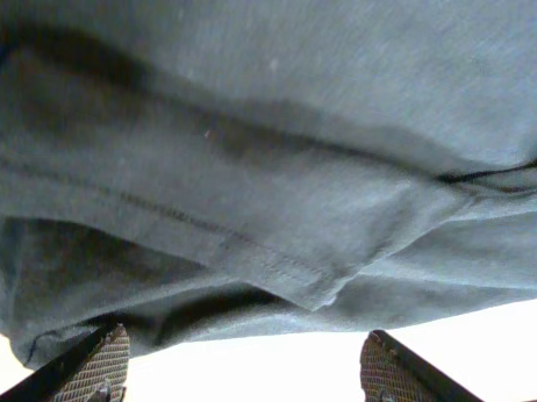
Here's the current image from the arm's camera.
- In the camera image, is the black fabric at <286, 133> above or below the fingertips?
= above
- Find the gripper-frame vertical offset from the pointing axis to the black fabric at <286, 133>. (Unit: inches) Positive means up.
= 1.3
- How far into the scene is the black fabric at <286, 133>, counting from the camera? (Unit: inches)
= 5.9
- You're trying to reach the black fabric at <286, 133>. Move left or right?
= right
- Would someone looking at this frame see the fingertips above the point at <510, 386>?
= yes
